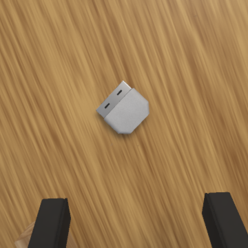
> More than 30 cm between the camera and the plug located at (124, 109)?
No.
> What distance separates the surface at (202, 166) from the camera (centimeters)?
About 21.5 cm.
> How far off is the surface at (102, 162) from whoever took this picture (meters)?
About 0.220 m.
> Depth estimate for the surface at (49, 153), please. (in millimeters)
About 222 mm.
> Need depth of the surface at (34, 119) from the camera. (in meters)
About 0.219 m.
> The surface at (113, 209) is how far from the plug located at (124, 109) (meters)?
About 0.078 m.
